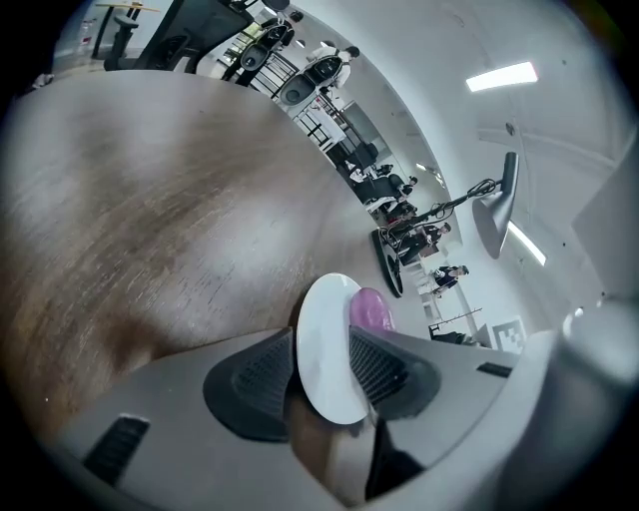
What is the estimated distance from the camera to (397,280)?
0.432 metres

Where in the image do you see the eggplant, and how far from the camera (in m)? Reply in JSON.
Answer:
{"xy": [371, 308], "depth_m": 0.142}

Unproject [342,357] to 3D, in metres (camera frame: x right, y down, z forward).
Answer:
(0.020, 0.097, 0.126)

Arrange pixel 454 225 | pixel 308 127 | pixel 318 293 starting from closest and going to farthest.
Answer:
pixel 318 293 → pixel 308 127 → pixel 454 225

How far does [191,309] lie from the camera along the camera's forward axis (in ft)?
0.216

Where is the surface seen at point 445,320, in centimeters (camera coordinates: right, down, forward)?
(317.9, 168.0, 303.8)

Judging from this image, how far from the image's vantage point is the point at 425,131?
88.08 inches

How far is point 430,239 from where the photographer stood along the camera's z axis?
123.47 inches

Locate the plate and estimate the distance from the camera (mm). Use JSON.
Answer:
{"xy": [325, 348], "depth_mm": 120}

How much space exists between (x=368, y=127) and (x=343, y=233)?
15.158 ft

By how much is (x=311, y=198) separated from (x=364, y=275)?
16.5 cm

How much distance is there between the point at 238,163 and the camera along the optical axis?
139 millimetres

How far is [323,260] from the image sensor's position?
0.188m

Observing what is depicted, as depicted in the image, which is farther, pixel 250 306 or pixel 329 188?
pixel 329 188

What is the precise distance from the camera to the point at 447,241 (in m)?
3.883

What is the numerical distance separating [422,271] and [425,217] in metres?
4.388

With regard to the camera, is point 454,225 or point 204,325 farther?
point 454,225

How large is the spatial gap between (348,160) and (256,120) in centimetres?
277.9

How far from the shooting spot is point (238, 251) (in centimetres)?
10.5
